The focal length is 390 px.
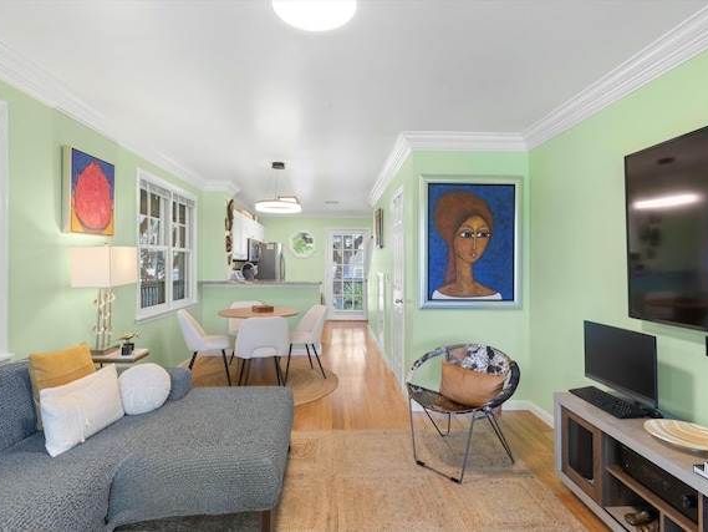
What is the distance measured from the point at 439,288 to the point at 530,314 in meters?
0.84

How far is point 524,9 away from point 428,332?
96.3 inches

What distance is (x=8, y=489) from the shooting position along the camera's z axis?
1508mm

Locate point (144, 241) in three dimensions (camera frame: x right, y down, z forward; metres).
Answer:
(-2.12, -0.25, 4.03)

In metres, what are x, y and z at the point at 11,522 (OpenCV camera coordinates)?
(-1.13, 0.85, 1.32)

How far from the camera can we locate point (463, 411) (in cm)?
242

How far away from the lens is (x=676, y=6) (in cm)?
166

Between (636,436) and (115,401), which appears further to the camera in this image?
(115,401)

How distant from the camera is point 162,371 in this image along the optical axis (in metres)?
2.48

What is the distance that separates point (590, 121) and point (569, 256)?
0.93 meters

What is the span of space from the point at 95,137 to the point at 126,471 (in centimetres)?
250

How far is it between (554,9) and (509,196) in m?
1.85

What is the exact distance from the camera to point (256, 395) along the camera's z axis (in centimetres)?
257

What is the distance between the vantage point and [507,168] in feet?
11.3

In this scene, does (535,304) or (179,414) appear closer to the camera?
(179,414)

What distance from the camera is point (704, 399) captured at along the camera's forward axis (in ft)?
5.87

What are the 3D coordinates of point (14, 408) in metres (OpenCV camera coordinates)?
(-1.67, 0.70, 1.96)

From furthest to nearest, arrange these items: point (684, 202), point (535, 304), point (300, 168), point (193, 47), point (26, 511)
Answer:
point (300, 168), point (535, 304), point (193, 47), point (684, 202), point (26, 511)

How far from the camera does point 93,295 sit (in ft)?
9.96

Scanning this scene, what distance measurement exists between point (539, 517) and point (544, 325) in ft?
5.13

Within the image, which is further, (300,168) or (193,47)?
(300,168)

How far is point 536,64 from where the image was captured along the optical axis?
2.18 m

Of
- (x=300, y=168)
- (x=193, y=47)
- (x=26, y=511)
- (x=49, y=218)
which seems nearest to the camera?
(x=26, y=511)
